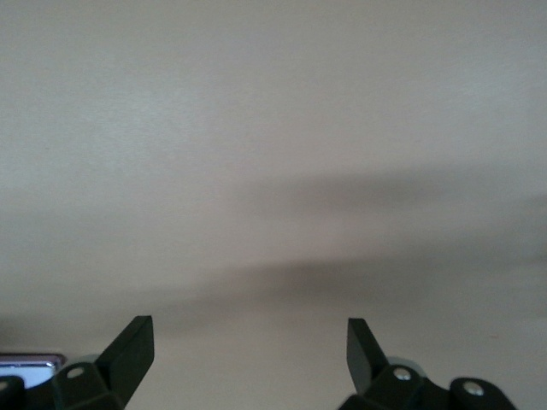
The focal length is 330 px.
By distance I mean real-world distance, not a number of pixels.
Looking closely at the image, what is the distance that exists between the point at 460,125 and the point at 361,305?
0.16 m

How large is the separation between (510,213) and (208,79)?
0.25 meters

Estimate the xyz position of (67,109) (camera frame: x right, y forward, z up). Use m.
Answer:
(-0.159, 0.250, 0.074)

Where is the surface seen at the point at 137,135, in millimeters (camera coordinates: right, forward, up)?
(-106, 252, 54)

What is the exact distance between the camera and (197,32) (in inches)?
9.40

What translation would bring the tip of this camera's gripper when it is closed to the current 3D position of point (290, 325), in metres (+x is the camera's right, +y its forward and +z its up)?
(0.023, 0.111, -0.039)

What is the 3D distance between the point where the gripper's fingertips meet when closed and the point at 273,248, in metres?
0.10

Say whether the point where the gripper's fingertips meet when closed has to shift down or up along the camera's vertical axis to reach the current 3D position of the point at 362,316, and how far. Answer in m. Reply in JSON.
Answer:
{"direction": "down", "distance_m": 0.031}

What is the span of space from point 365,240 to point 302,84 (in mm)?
129

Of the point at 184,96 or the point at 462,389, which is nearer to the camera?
the point at 462,389

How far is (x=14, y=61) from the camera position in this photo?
245mm

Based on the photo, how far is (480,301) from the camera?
26.9cm

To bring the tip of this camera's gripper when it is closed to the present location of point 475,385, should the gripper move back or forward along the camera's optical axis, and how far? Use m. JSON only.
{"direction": "back", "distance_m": 0.068}

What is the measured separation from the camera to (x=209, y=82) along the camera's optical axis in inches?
9.62

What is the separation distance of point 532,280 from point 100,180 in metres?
0.35

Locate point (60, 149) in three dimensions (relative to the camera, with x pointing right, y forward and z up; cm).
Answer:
(-16.7, 25.5, 4.4)

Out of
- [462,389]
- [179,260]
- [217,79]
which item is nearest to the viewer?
[462,389]

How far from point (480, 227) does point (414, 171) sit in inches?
2.79

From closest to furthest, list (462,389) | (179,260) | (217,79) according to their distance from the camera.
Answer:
(462,389), (217,79), (179,260)

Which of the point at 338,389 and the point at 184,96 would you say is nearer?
the point at 184,96

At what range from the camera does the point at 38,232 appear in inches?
10.47

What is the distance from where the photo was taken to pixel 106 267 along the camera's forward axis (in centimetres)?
27.0

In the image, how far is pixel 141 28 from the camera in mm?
239

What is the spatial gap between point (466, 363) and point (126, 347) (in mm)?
279

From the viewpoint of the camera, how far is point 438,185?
0.25 meters

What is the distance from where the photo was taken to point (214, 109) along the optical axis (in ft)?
0.81
